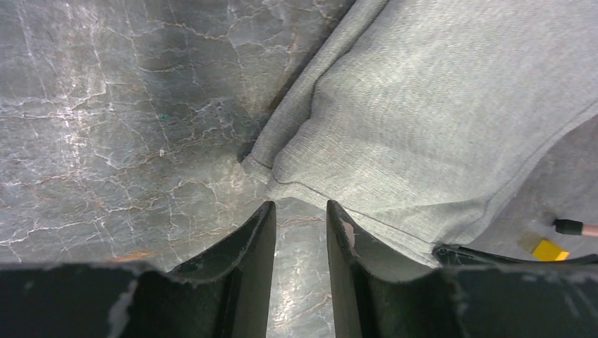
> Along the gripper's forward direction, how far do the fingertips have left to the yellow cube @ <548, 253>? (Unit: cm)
8.6 centimetres.
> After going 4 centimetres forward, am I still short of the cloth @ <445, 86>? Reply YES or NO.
YES.
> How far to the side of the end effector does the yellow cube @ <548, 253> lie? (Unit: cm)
32.8 centimetres right.
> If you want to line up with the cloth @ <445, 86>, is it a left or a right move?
Right.
